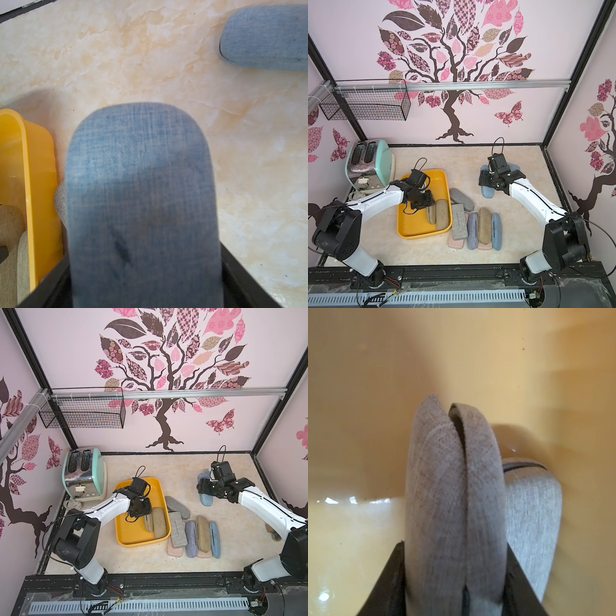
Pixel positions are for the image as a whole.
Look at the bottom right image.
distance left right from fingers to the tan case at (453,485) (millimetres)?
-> 2 millimeters right.
